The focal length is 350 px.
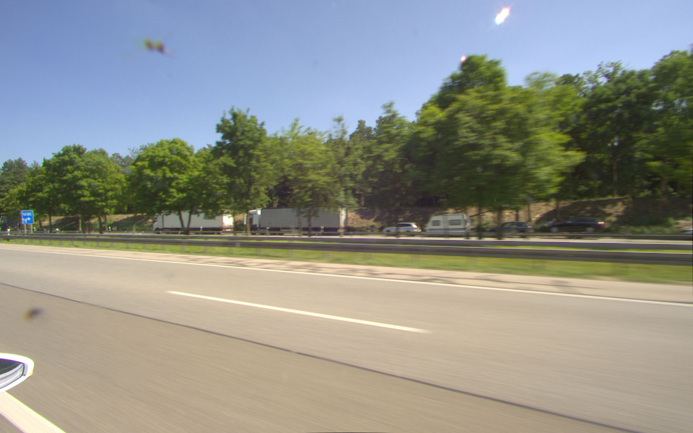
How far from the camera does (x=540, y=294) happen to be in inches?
295

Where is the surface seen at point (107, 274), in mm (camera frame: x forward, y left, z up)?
(10752, 7277, -1495)

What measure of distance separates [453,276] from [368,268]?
3.01m

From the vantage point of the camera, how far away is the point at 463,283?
29.7 ft

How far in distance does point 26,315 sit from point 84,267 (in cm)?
738

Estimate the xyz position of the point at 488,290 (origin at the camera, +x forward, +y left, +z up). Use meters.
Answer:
(7.98, -3.18, -1.45)

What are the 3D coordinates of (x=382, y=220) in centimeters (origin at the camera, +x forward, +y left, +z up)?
(5970, -600, 38)

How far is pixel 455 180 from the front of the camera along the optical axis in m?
24.4

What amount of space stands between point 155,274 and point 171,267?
5.95 feet

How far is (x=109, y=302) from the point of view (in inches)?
273

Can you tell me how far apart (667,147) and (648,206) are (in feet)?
117

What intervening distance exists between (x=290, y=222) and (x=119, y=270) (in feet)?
130

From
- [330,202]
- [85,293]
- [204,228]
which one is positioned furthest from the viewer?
[204,228]

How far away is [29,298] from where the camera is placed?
7167mm

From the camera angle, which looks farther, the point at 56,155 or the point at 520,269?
the point at 56,155

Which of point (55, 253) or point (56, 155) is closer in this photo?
point (55, 253)

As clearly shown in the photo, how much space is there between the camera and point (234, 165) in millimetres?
31769

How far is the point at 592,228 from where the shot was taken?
108ft

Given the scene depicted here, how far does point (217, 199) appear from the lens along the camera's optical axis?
34019mm

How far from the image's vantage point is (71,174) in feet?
140

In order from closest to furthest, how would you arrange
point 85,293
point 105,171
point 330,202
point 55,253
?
point 85,293 → point 55,253 → point 330,202 → point 105,171

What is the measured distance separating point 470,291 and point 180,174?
35173mm

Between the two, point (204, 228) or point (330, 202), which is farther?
point (204, 228)
